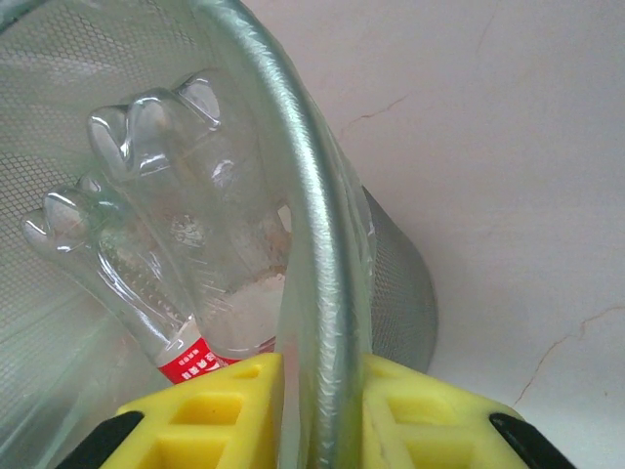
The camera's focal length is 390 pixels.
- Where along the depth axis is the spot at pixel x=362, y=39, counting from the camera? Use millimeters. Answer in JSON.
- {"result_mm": 398}
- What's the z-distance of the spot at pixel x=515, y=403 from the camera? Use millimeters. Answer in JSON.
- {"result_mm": 289}
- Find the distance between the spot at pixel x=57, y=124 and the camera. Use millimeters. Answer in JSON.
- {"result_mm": 199}
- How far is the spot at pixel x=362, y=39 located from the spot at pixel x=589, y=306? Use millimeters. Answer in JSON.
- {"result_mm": 320}
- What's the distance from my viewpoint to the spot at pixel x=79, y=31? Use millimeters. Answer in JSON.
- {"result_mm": 159}
